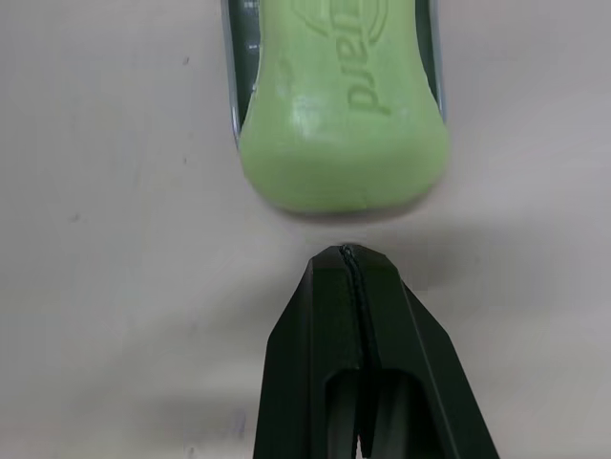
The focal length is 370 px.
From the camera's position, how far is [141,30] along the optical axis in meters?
0.101

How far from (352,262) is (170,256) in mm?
51

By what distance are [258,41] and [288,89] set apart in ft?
0.074

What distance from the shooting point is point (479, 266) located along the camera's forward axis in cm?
10.0

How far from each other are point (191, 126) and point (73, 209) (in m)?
0.039

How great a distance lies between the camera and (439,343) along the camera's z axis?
65 millimetres

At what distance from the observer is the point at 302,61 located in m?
0.076

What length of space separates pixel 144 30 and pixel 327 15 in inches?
2.18

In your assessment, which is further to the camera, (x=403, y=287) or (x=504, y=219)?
(x=504, y=219)

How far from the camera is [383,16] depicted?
7.9cm

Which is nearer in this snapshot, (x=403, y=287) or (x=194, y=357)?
(x=403, y=287)

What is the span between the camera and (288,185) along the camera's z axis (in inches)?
3.17

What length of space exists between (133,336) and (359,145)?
0.078 metres

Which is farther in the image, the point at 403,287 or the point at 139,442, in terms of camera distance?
the point at 139,442

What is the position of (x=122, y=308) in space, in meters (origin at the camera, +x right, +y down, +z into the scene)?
(-0.051, 0.021, 0.101)

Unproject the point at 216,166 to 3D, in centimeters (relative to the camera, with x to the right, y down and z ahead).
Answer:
(-2.4, -1.7, 10.0)

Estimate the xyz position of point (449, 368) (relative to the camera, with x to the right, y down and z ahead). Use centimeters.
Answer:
(2.3, 2.3, 6.1)

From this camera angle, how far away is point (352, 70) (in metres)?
0.075

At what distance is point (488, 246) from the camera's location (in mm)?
100

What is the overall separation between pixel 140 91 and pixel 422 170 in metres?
0.077

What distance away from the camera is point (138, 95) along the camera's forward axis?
0.330 ft
